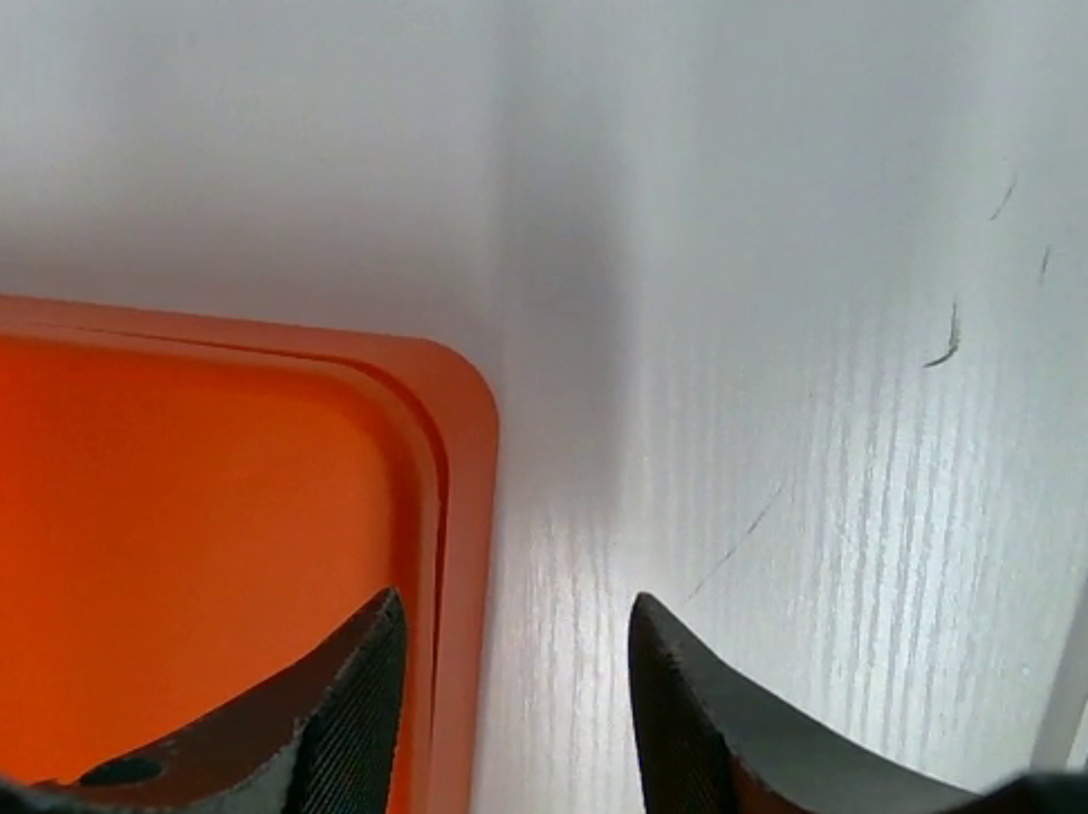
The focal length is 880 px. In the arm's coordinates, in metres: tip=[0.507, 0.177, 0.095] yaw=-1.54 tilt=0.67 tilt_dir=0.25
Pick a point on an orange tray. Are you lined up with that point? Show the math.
Orange tray: at (90, 519)
Spot straight below the gripper: (570, 513)
Error right in the image ≈ -0.085 m
Error up in the image ≈ 0.010 m
Image right, in the arm's axes = (cos(yaw), sin(yaw)) = (cos(-1.54), sin(-1.54)) = (0.031, -1.000)
Image up, in the arm's axes = (-sin(yaw), cos(yaw)) = (1.000, 0.031)
Move = error right · image right + error up · image up = -0.085 · (0.031, -1.000) + 0.010 · (1.000, 0.031) = (0.007, 0.085) m
Target = tip + move = (0.507, 0.177) + (0.007, 0.085) = (0.514, 0.262) m
Distance to move = √(0.007² + 0.085²) = 0.085 m
Lined up (within 0.02 m)? 0.085 ≥ 0.02, so no
